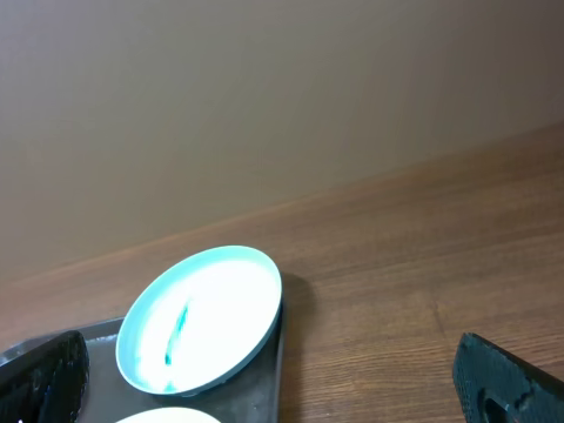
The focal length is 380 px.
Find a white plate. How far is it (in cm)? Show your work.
Position in the image: (197, 324)
Opposite edges: (135, 387), (266, 256)
Apparent size = √((266 − 135)² + (387 − 256)²) = 185 px
Real size ≈ 17.7 cm
Depth = focal length × real size ÷ apparent size = 380 × 17.7 ÷ 185 = 36.4 cm
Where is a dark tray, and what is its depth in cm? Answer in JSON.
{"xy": [242, 400], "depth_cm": 31.1}
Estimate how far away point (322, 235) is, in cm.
49.7
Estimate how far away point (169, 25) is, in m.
0.512
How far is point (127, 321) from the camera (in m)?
0.416
